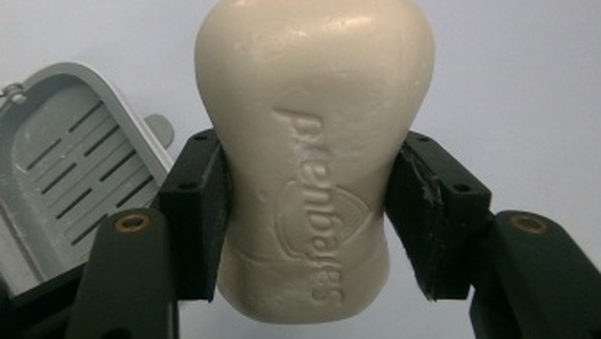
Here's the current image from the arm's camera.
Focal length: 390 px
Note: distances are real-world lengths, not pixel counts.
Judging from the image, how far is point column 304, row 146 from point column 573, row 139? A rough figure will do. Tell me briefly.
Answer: It's about 0.24 m.
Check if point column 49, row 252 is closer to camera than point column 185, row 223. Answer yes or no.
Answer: No.
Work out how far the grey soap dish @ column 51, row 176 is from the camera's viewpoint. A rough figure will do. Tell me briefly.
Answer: It's about 0.19 m away.
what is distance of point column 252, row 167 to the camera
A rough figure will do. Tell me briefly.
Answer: Roughly 0.09 m.
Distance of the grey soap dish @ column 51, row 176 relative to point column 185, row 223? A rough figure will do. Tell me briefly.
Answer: It's about 0.16 m.
